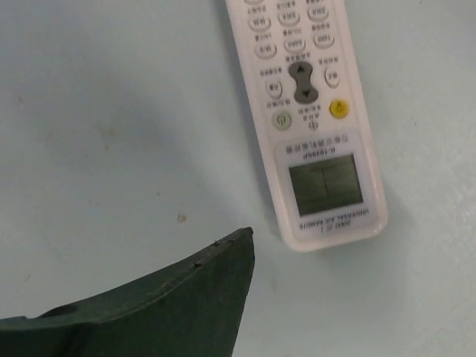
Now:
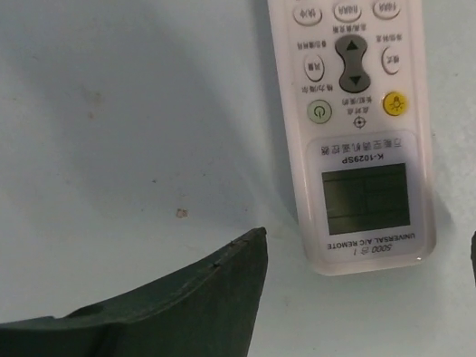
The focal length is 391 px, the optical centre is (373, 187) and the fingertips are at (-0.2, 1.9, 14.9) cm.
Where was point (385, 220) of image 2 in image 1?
[343, 201]
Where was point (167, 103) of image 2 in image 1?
[164, 131]
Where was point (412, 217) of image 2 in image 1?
[364, 196]
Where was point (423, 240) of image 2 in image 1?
[375, 215]
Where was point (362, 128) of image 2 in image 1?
[316, 129]
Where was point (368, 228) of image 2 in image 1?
[330, 208]
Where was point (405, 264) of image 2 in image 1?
[364, 236]
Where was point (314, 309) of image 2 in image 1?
[297, 291]
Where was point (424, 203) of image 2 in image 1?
[373, 184]
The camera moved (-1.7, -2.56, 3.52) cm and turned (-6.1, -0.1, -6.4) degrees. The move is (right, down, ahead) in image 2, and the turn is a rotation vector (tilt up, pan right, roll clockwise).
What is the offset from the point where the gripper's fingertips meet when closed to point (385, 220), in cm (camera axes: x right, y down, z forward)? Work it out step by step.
Same point in image 1: (343, 201)
Lens distortion: small
Corrected for the turn = (343, 201) rotated by (6.1, 0.1, 6.4) degrees = (345, 156)
Parallax in y = 156 - 220 = -64 px
Pixels from centre = 156 - 187 = -31 px
Depth = (focal length * move down - pixels from centre * move ahead) / parallax = (391 * (-2.56) - (-31) * 3.52) / (-64) = (-1000.96 - (-109.12)) / (-64) = -891.84 / (-64) = 13.9 cm
Right of the camera = (x - centre x) * depth / focal length = (385 - 373) * 13.9 / 391 = 0.4 cm
Down from the camera = (y - centre y) * depth / focal length = (220 - 187) * 13.9 / 391 = 1.2 cm
From the fingertips = (right, down, depth) - fingertips = (0.4, 1.2, 13.9) - (-0.2, 1.9, 14.9) = (0.6, -0.7, -1.0) cm
Would closing now pinch that exact spot? maybe
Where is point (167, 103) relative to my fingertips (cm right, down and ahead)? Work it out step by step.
Same point in image 1: (164, 131)
Lens distortion: small
Corrected for the turn = (164, 131) rotated by (6.1, 0.1, 6.4) degrees = (170, 64)
Parallax in y = 64 - 103 = -39 px
Pixels from centre = 64 - 187 = -123 px
Depth = (focal length * move down - pixels from centre * move ahead) / parallax = (391 * (-2.56) - (-123) * 3.52) / (-39) = (-1000.96 - (-432.96)) / (-39) = -568 / (-39) = 14.6 cm
Right of the camera = (x - centre x) * depth / focal length = (167 - 373) * 14.6 / 391 = -7.7 cm
Down from the camera = (y - centre y) * depth / focal length = (103 - 187) * 14.6 / 391 = -3.1 cm
From the fingertips = (right, down, depth) - fingertips = (-7.7, -3.1, 14.6) - (-0.2, 1.9, 14.9) = (-7.5, -5.0, -0.3) cm
Would closing now pinch that exact spot? no
